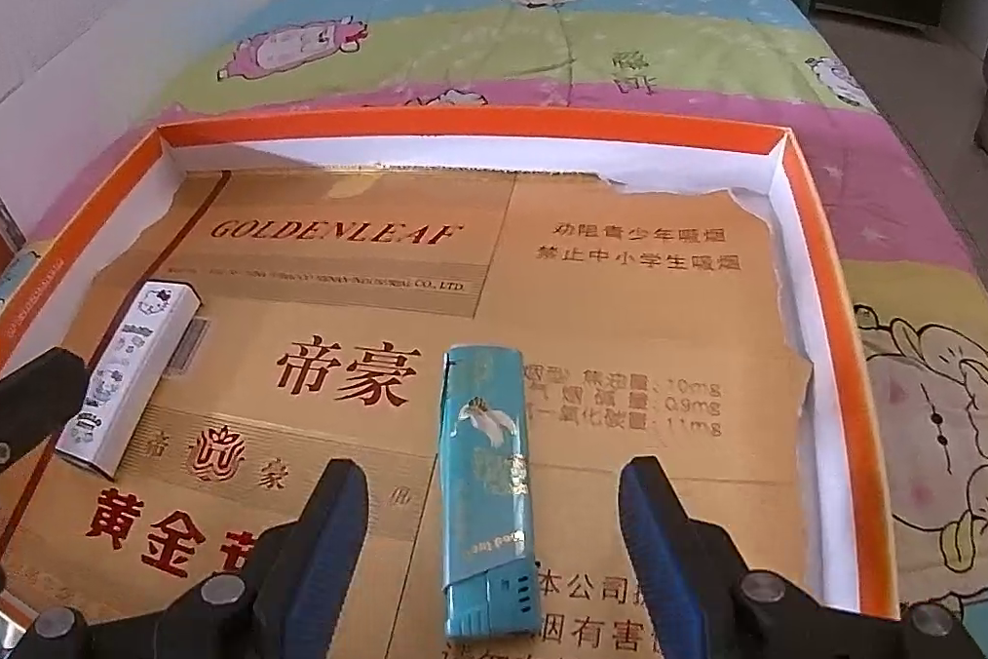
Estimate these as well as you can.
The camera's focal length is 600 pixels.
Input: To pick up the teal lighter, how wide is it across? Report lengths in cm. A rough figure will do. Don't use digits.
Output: two centimetres
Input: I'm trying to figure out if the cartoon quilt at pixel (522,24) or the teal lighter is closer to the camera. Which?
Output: the teal lighter
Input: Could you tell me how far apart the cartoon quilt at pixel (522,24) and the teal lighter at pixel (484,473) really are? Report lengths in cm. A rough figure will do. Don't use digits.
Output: thirty-three centimetres
